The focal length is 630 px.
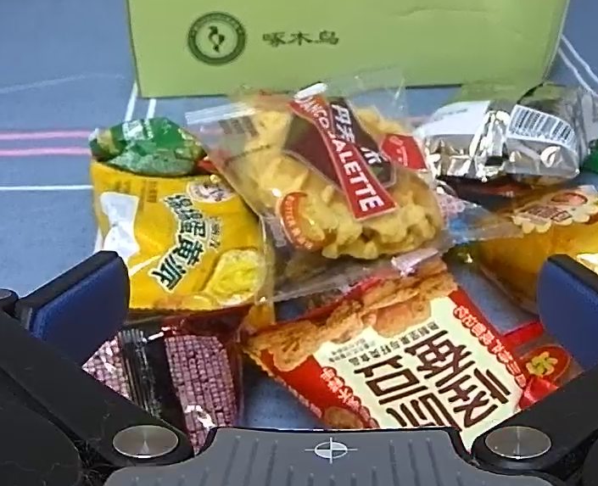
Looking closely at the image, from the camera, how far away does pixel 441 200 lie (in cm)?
25.5

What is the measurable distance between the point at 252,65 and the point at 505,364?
0.815 ft

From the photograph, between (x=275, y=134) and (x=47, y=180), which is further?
(x=47, y=180)

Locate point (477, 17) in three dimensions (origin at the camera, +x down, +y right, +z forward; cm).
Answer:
(-14.0, 11.2, 36.9)

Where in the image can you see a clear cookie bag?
[326, 185]

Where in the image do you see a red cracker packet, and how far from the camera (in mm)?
(410, 366), 211 mm

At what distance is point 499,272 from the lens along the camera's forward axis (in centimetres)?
26.8

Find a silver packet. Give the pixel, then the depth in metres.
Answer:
(521,134), 0.268 metres

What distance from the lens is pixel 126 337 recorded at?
20.0cm

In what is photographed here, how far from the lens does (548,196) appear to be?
0.865ft

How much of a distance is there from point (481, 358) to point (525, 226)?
71mm

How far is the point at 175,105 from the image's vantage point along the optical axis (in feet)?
1.252

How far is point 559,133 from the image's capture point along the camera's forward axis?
26.8 centimetres

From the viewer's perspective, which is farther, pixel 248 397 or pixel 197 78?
pixel 197 78

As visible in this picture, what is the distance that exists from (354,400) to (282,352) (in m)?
0.033

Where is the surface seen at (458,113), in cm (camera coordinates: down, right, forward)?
(-6.1, 7.6, 29.2)

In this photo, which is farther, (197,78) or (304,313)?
(197,78)

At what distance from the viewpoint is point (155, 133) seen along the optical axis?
0.308 metres

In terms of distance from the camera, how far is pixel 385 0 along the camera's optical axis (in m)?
0.355

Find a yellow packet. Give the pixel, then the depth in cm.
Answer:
(178, 240), 25.4 cm

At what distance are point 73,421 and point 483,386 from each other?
161 mm
